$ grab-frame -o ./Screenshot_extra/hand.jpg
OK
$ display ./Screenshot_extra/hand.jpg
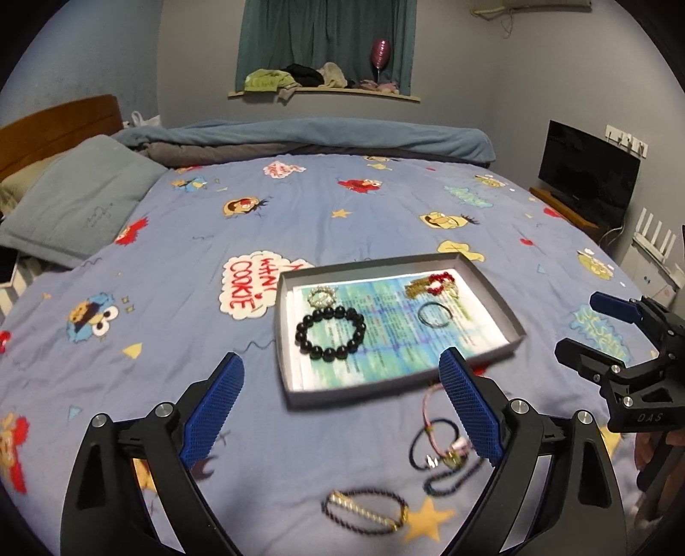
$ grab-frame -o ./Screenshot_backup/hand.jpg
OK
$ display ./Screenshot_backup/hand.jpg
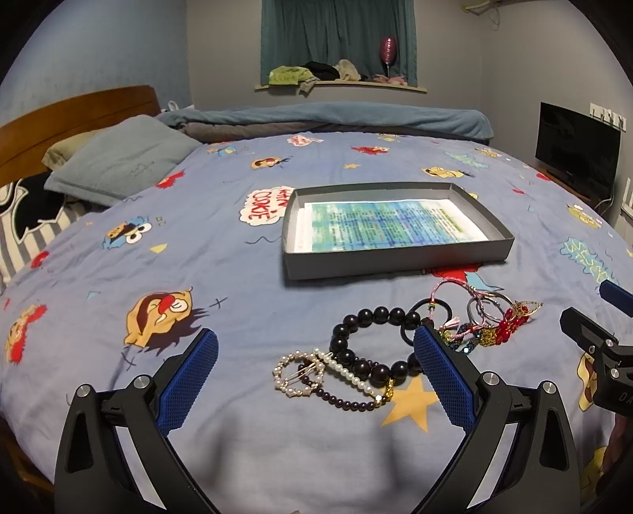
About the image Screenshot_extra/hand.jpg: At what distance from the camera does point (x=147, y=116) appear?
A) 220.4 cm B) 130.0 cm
B)
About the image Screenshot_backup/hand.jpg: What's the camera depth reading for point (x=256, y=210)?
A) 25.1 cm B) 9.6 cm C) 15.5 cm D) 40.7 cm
D)
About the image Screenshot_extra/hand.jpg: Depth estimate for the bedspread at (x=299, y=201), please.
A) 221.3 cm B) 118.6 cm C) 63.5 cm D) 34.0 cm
C)
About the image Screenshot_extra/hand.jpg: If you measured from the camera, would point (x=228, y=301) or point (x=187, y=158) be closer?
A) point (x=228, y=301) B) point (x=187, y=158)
A)
